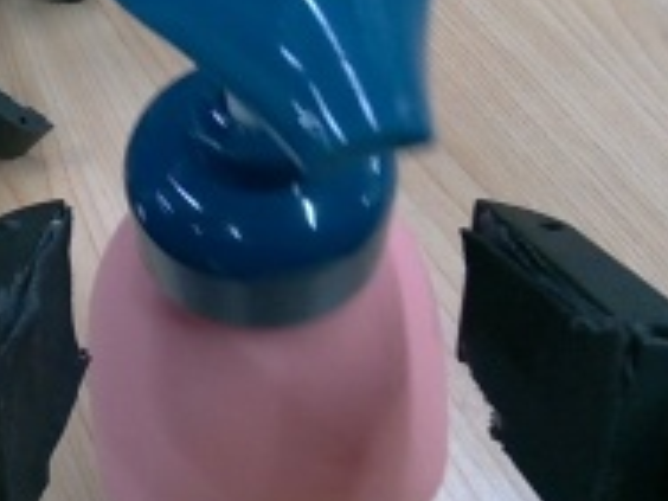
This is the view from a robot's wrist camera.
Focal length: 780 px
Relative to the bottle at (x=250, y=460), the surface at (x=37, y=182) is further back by 128 millimetres.
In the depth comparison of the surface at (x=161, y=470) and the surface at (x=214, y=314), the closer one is the surface at (x=214, y=314).
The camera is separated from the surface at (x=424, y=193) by 263 millimetres.
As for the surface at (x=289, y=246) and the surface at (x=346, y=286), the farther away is the surface at (x=346, y=286).
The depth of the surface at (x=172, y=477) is 131 millimetres.
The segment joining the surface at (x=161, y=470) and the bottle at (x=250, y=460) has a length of 16 millimetres.
